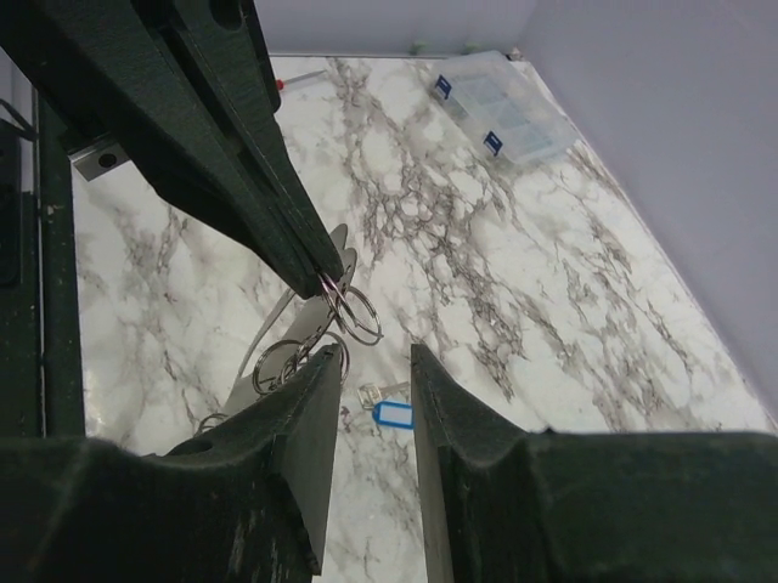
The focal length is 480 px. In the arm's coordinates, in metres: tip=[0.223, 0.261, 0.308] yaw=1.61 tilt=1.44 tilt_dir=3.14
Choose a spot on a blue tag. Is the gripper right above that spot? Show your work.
Blue tag: pixel (390, 413)
Going straight down, the gripper lands at: (292, 505)
Offset right in the picture ≈ 0.083 m
Offset up in the picture ≈ 0.082 m
Picture right, in the arm's axes = (cos(yaw), sin(yaw)) = (cos(1.61), sin(1.61)) = (-0.039, 0.999)
Picture up, in the arm's axes = (-sin(yaw), cos(yaw)) = (-0.999, -0.039)
Move = offset right * picture right + offset up * picture up = 0.083 * (-0.039, 0.999) + 0.082 * (-0.999, -0.039) = (-0.085, 0.080) m
Goal = tip + move = (0.223, 0.261) + (-0.085, 0.080) = (0.138, 0.341) m
Distance to move = sqrt((-0.085)^2 + 0.080^2) = 0.117 m
Lined up (within 0.02 m)? 0.117 >= 0.02, so no
